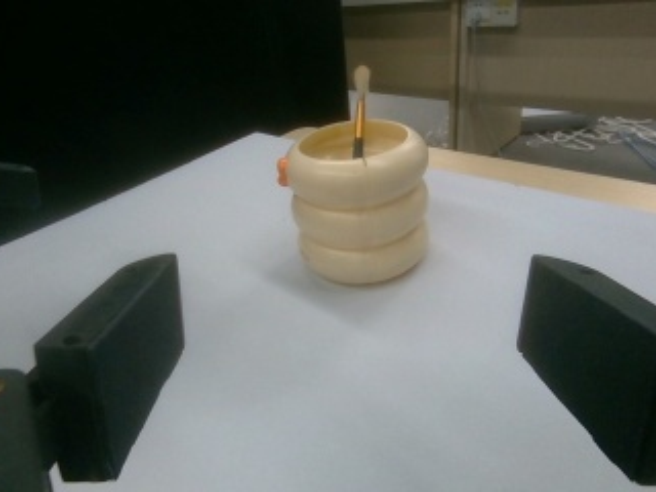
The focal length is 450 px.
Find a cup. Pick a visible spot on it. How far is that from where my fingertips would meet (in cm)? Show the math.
Where the fingertips would meet: pixel (343, 271), depth: about 11.2 cm
Cup: pixel (363, 203), depth: about 29.6 cm
Forward = object depth - fingertip depth = 29.6 - 11.2 = 18.4 cm
Right of the fingertips: about 2.8 cm
Down from the fingertips: about -3.4 cm
Straight-line distance = sqrt(forward^2 + right^2 + down^2) = sqrt(18.4^2 + 2.8^2 + (-3.4)^2) = 18.9 cm
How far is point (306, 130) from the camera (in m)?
0.718
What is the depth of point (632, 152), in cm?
198.4
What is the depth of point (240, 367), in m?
0.288
